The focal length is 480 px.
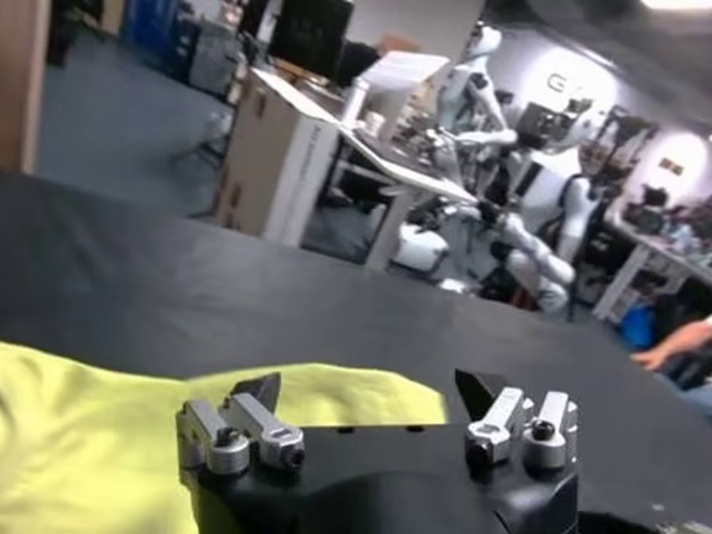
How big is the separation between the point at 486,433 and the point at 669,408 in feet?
2.204

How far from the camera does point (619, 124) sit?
8.351 feet

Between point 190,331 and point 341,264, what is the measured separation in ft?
0.944

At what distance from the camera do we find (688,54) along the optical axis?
5375 millimetres

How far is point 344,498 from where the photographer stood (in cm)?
13.8

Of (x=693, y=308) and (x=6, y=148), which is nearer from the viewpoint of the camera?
(x=6, y=148)

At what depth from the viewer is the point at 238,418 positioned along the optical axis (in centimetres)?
18.3

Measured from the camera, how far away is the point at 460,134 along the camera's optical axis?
280.3cm

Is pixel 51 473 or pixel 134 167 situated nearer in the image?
pixel 51 473

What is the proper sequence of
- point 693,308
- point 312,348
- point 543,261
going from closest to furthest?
point 312,348 → point 543,261 → point 693,308

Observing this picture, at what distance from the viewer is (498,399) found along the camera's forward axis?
0.641 ft

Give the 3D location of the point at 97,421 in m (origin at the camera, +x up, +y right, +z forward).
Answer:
(-0.094, -0.158, 0.287)

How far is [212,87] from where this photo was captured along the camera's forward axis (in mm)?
5873

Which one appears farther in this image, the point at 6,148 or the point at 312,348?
the point at 6,148

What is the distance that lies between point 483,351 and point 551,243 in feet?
5.469

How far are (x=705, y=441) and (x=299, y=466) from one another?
0.697m

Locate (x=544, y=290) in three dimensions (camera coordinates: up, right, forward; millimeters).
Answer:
(-109, 855, 2166)

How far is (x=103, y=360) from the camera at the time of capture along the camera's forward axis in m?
0.338

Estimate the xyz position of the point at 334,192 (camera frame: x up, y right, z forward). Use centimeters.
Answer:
(63.4, -18.6, 406.5)

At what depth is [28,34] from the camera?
862 millimetres

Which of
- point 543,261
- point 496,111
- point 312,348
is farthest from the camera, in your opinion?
point 496,111

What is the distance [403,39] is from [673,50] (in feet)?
11.118

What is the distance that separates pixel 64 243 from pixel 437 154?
2.569 m
